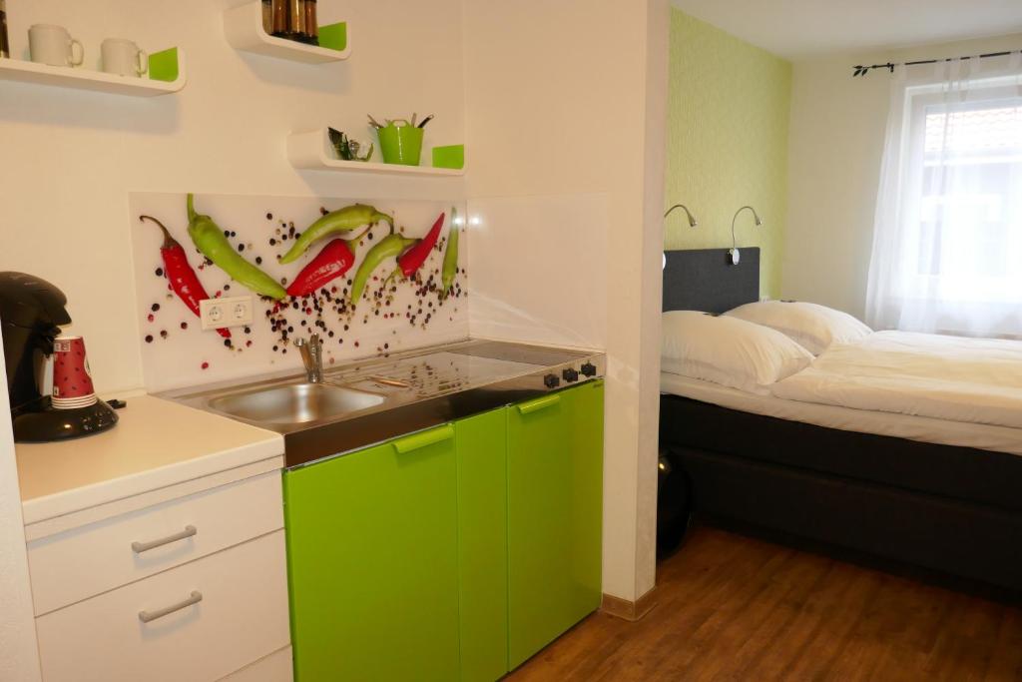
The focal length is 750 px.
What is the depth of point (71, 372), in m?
1.552
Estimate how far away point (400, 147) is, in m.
2.410
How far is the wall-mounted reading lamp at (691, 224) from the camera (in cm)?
409.2
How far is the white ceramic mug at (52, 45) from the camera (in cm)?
160.2
